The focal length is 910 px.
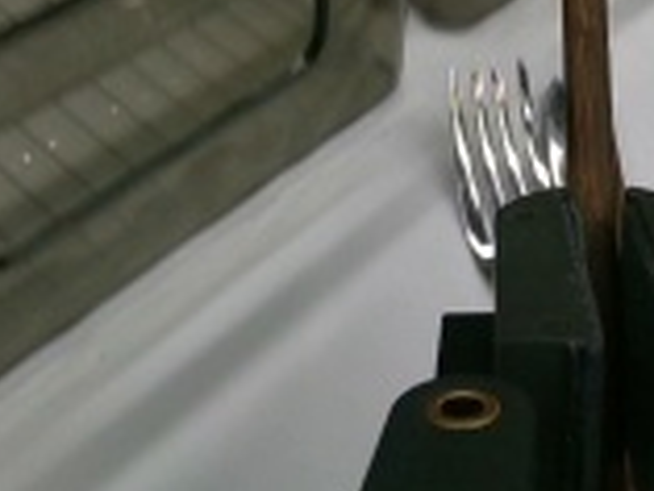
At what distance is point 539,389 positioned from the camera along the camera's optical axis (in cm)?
7.5

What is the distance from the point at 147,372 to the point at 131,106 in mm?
57

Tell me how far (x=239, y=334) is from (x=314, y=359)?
1.7 cm

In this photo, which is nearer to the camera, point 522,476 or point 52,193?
point 522,476

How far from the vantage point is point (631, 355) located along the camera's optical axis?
87mm

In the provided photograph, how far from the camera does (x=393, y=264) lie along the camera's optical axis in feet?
0.69

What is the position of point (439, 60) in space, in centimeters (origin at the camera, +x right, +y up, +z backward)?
(3.1, 5.1, -24.8)

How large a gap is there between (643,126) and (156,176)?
0.420ft

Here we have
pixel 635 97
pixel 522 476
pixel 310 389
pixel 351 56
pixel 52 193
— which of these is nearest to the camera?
pixel 522 476

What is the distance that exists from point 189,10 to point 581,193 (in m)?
0.09

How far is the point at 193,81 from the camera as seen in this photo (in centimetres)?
17.7

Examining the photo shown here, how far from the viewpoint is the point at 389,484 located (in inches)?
2.49

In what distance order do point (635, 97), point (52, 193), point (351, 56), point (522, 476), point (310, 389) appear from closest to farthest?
point (522, 476)
point (52, 193)
point (310, 389)
point (351, 56)
point (635, 97)

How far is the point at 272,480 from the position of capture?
0.598 ft

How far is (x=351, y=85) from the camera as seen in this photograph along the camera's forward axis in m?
0.22

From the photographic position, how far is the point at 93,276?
0.643 feet

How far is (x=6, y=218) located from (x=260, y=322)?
0.06m

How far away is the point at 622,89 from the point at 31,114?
157mm

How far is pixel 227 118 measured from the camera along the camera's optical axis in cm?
19.2

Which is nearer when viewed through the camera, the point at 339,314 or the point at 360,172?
the point at 339,314

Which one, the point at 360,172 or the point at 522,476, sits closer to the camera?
the point at 522,476

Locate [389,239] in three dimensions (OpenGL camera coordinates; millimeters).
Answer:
(15, 2, -215)

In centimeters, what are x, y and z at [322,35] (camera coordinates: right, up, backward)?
(0.0, 4.6, -19.9)
